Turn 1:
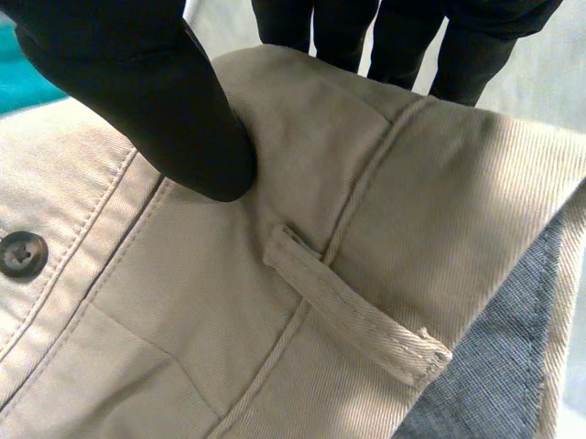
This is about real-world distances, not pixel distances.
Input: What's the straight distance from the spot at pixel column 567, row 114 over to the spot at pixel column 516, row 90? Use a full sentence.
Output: From the spot at pixel column 567, row 114 to the spot at pixel column 516, row 90 it is 0.076 m.
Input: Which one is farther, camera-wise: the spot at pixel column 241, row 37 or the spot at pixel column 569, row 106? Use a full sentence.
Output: Comparing how far the spot at pixel column 241, row 37 and the spot at pixel column 569, row 106 are from the camera, the farther is the spot at pixel column 241, row 37.
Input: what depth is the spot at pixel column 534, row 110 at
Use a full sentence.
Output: Along the camera's viewing axis, the spot at pixel column 534, row 110 is 0.529 m out.
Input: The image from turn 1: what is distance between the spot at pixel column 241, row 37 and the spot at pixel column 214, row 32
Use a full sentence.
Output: Going straight from the spot at pixel column 241, row 37 to the spot at pixel column 214, row 32 covers 0.078 m.
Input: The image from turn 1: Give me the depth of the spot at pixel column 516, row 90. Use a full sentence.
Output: The camera is separated from the spot at pixel column 516, row 90 by 0.538 m.
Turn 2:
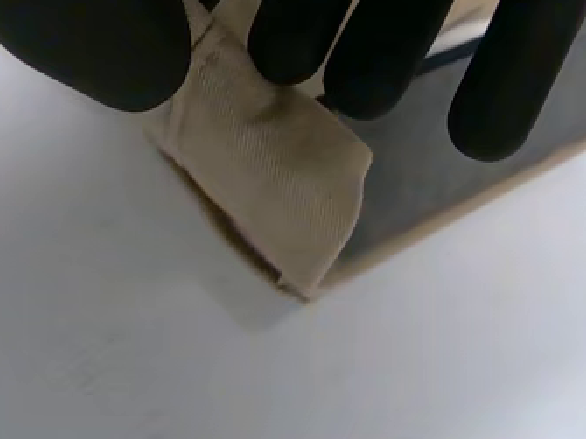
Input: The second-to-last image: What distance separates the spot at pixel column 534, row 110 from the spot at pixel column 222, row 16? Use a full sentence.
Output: The direct distance between the spot at pixel column 534, row 110 and the spot at pixel column 222, row 16 works out to 0.641 m.
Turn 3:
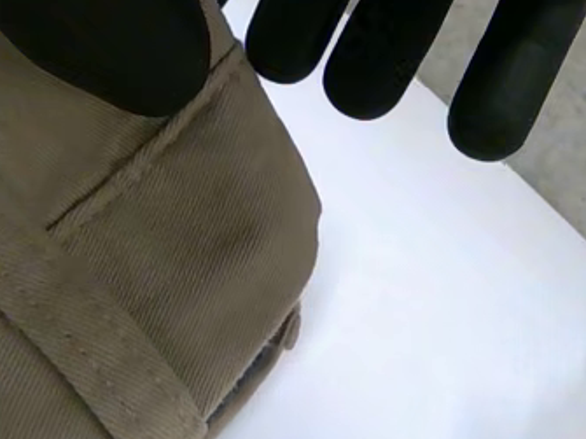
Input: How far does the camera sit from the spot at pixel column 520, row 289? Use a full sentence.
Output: The spot at pixel column 520, row 289 lies at roughly 0.412 m from the camera.
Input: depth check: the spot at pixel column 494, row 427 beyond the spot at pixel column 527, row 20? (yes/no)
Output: Yes
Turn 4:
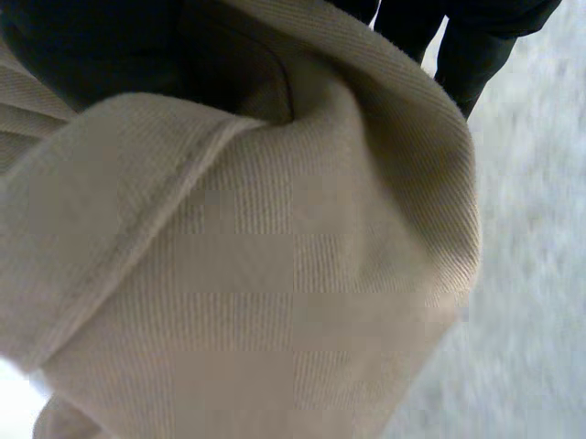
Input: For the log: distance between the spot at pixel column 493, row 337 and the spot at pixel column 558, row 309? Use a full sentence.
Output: From the spot at pixel column 493, row 337 to the spot at pixel column 558, row 309 it is 0.105 m.
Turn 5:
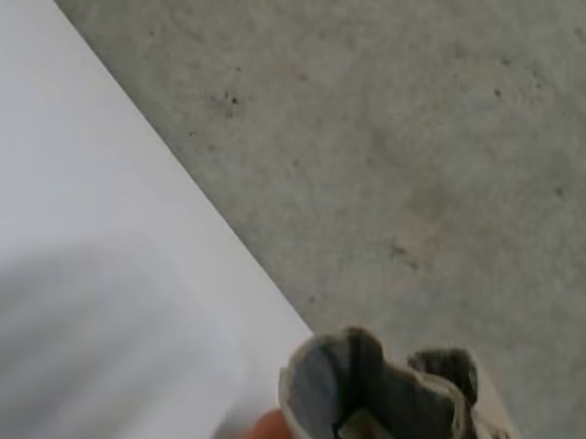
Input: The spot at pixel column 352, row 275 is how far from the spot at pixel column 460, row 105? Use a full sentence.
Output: The estimated distance from the spot at pixel column 352, row 275 to the spot at pixel column 460, row 105 is 0.180 m.
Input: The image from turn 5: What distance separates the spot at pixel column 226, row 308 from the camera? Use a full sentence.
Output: From the lens, the spot at pixel column 226, row 308 is about 0.508 m away.
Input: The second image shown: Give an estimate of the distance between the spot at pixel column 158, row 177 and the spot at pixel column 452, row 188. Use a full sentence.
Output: The vector from the spot at pixel column 158, row 177 to the spot at pixel column 452, row 188 has a length of 0.088 m.
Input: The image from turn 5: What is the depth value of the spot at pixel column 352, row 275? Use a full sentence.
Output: From where the picture was taken, the spot at pixel column 352, row 275 is about 0.637 m away.
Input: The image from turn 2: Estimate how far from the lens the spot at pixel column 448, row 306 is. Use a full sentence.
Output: The estimated depth of the spot at pixel column 448, row 306 from the camera is 0.201 m.
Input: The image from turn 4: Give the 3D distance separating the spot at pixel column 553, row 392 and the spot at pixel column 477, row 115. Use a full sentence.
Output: The Euclidean distance from the spot at pixel column 553, row 392 to the spot at pixel column 477, row 115 measures 0.395 m.
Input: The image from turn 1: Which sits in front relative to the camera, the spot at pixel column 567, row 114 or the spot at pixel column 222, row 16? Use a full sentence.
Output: Between the spot at pixel column 567, row 114 and the spot at pixel column 222, row 16, the one that comes first in depth is the spot at pixel column 567, row 114.
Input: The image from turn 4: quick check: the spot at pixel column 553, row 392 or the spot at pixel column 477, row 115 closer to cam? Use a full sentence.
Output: Measured from the camera, the closer of the spot at pixel column 553, row 392 and the spot at pixel column 477, row 115 is the spot at pixel column 553, row 392.
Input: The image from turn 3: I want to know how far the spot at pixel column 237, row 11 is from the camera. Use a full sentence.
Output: The spot at pixel column 237, row 11 is at a depth of 0.422 m.
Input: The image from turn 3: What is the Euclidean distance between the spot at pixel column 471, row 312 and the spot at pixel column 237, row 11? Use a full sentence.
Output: The spot at pixel column 237, row 11 lies at a distance from the spot at pixel column 471, row 312 of about 0.227 m.
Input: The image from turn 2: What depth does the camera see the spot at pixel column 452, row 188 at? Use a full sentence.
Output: The estimated depth of the spot at pixel column 452, row 188 from the camera is 0.210 m.
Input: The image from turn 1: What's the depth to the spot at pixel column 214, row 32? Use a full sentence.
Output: Along the camera's viewing axis, the spot at pixel column 214, row 32 is 0.804 m out.
